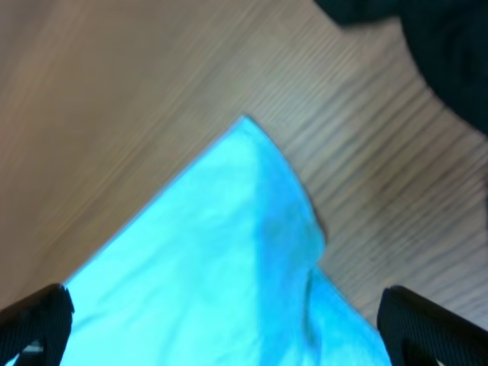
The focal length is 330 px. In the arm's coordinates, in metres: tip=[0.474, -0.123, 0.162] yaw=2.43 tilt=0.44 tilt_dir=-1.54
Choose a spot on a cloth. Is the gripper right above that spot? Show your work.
Cloth: at (479, 41)
Going straight down, the gripper lands at: (292, 203)
Offset right in the picture ≈ 0.110 m
Offset up in the picture ≈ 0.108 m
Picture right, in the arm's axes = (cos(yaw), sin(yaw)) = (cos(2.43), sin(2.43)) = (-0.757, 0.653)
Picture up, in the arm's axes = (-sin(yaw), cos(yaw)) = (-0.653, -0.757)
Move = offset right · picture right + offset up · picture up = 0.110 · (-0.757, 0.653) + 0.108 · (-0.653, -0.757) = (-0.154, -0.010) m
Goal = tip + move = (0.474, -0.123) + (-0.154, -0.010) = (0.320, -0.133) m
Distance to move = √((-0.154)² + (-0.010)²) = 0.154 m
Lined up (within 0.02 m)? 0.154 ≥ 0.02, so no
